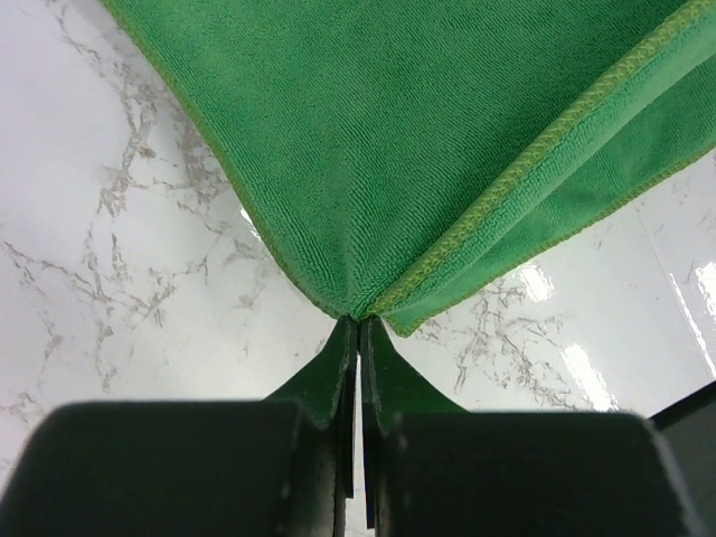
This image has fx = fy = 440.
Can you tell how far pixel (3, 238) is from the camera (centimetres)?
approximately 21.8 centimetres

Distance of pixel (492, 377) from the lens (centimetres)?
approximately 26.3 centimetres

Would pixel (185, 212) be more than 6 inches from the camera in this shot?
yep

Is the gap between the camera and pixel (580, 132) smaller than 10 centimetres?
nope

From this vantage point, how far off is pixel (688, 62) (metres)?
approximately 0.136 metres

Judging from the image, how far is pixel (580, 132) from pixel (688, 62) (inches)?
approximately 1.7 inches

